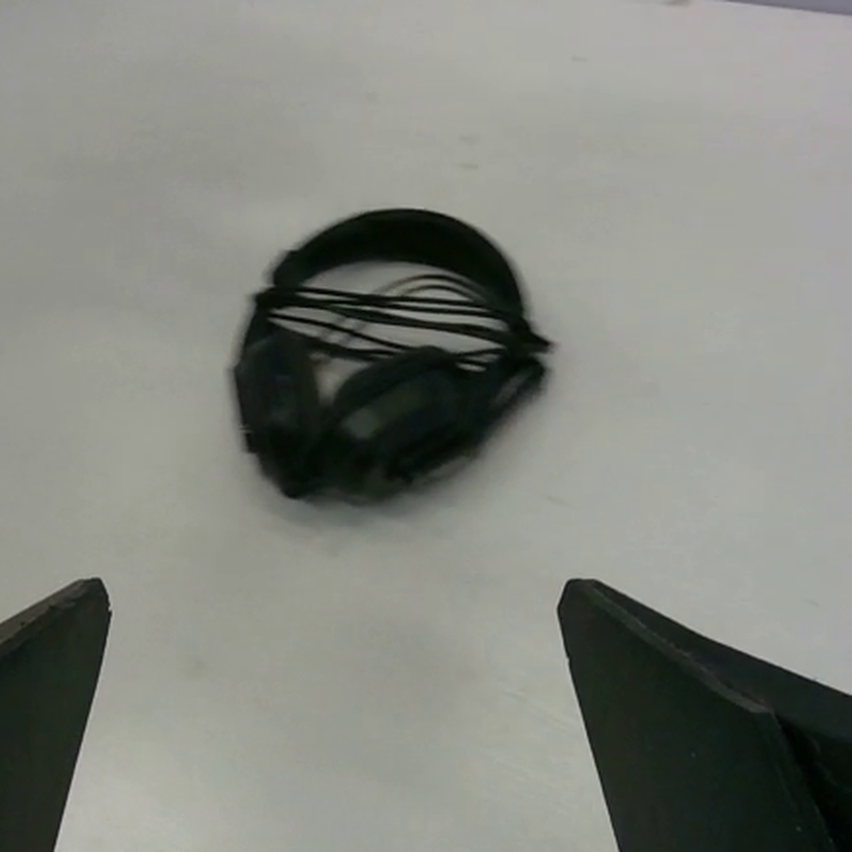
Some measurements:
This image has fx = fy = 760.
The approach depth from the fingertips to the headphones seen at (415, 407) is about 187 mm.
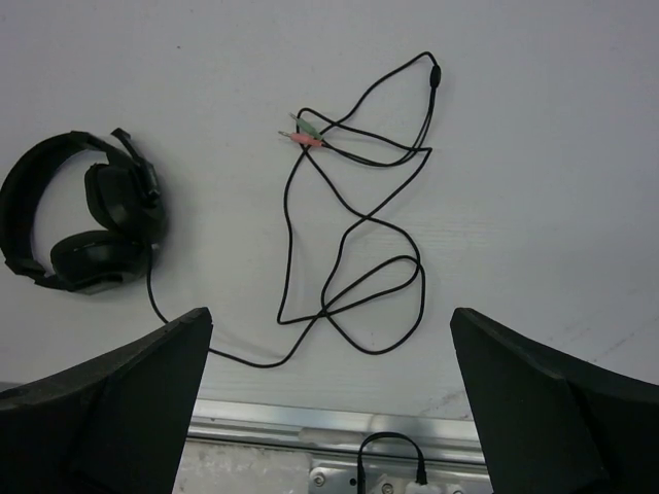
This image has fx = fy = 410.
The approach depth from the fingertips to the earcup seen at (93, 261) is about 160 mm.
